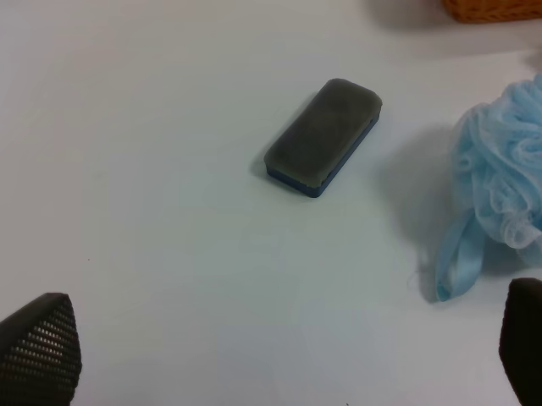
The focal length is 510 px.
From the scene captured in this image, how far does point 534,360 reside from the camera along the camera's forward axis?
109 mm

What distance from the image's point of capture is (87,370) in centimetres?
27.6

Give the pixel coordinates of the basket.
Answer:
[496,9]

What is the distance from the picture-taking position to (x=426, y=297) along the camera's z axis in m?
0.281

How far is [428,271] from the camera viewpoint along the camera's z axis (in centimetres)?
28.9

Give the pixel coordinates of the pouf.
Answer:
(503,181)

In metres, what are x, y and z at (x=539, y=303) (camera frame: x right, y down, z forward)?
(0.056, 0.020, 0.106)

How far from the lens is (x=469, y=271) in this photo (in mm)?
267

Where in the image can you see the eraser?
(323, 135)

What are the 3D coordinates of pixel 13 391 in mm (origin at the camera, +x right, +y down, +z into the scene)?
(-46, 33, 92)

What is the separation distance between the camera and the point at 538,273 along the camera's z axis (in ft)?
0.942

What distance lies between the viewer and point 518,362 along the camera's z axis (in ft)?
0.376

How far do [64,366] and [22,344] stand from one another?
2.0cm

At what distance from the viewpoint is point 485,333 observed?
0.882ft

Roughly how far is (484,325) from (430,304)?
0.028m
